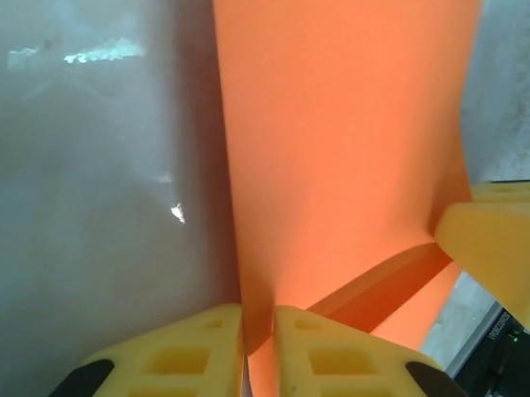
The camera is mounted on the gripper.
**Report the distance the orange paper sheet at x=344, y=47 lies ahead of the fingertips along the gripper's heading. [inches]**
1.5 in.

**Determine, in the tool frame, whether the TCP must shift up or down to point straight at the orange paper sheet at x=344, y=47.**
Up.

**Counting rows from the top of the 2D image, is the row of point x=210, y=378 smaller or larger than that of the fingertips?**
Larger.

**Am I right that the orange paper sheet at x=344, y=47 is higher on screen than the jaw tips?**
Yes.

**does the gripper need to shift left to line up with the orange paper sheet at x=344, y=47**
no

